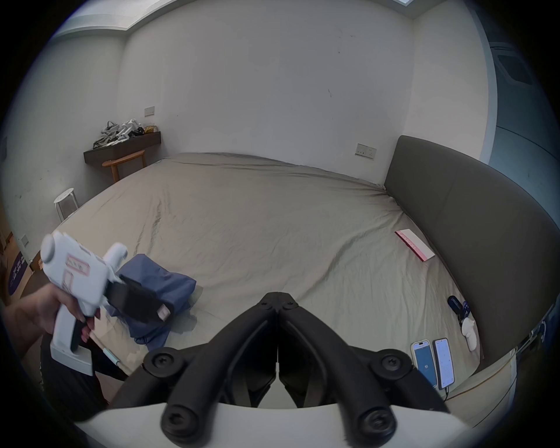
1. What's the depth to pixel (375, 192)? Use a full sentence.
Pixel (375, 192) lies at roughly 1.095 m from the camera.
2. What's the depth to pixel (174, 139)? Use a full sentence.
Pixel (174, 139) lies at roughly 1.326 m from the camera.
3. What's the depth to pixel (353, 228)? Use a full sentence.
Pixel (353, 228) lies at roughly 0.657 m from the camera.
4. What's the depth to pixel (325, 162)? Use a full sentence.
Pixel (325, 162) lies at roughly 1.297 m from the camera.
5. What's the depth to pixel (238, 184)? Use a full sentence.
Pixel (238, 184) lies at roughly 0.867 m from the camera.
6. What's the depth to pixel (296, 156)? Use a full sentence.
Pixel (296, 156) lies at roughly 1.310 m from the camera.
